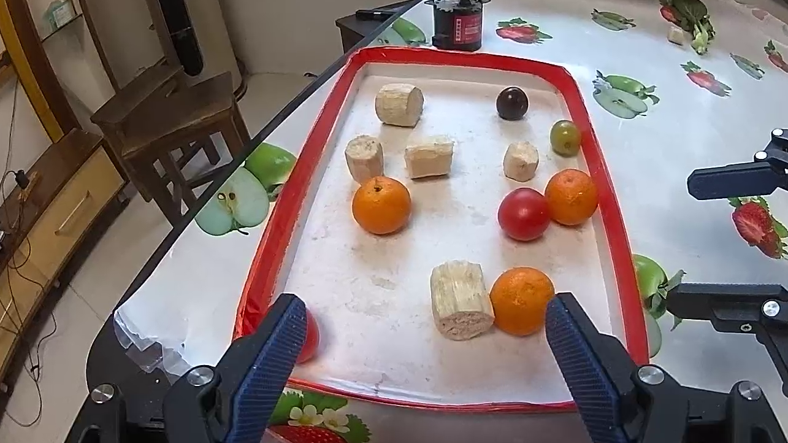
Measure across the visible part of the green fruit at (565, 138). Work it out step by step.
True size ≈ 3.0 cm
Opposite edges: (565, 119), (565, 157)
Apparent size = 157 - 119 = 38 px
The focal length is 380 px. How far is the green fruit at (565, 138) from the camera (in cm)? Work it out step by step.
Distance from the camera = focal length × true size / apparent size = 380 × 3.0 / 38 = 30.0 cm
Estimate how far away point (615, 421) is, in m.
0.064
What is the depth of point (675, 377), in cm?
16.5
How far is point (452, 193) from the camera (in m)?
0.260
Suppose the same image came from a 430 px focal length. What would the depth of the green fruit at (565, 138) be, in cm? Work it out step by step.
Distance from the camera = focal length × true size / apparent size = 430 × 3.0 / 38 = 33.9 cm
